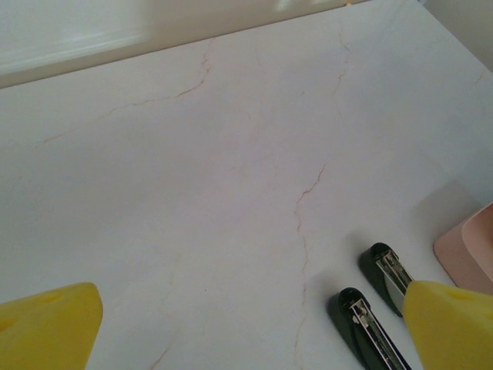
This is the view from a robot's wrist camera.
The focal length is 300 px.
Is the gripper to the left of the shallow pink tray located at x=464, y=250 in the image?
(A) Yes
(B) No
A
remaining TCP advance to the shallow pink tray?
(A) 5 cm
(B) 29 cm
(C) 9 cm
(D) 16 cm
D
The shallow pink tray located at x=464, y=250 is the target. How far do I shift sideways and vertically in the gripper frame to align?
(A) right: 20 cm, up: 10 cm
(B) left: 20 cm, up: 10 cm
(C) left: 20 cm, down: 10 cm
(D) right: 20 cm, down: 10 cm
D
